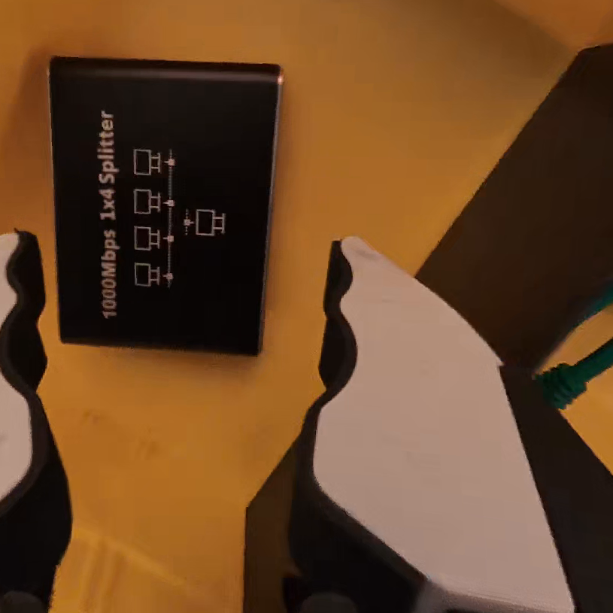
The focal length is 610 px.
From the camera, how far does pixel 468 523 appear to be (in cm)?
7.4

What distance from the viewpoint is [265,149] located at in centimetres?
16.1

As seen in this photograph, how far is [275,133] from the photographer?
16.0cm

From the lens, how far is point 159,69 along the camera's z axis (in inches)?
5.95
